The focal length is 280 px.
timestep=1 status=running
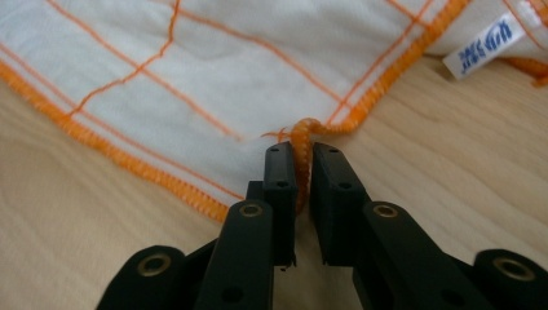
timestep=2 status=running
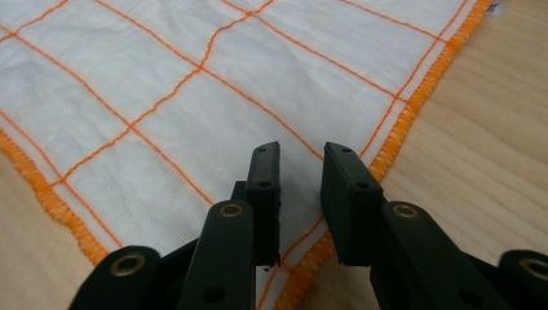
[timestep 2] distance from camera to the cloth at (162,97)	0.140 metres
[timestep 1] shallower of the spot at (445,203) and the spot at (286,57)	the spot at (445,203)
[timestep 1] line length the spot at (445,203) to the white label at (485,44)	0.079 metres
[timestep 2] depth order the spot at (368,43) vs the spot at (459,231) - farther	the spot at (368,43)
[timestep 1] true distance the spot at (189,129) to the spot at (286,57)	0.063 metres
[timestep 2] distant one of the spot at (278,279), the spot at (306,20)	the spot at (306,20)
